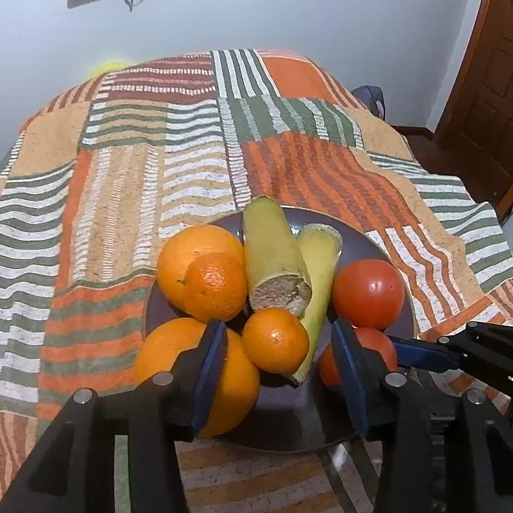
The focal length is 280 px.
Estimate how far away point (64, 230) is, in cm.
21.8
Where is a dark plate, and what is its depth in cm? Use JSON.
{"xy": [306, 418], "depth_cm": 15.1}
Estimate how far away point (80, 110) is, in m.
0.291
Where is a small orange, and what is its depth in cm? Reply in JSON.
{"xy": [273, 338], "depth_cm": 12.8}
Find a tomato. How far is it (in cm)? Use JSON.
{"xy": [367, 288], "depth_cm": 17.0}
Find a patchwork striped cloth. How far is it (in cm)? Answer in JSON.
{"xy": [339, 163], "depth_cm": 35.9}
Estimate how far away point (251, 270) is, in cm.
14.9
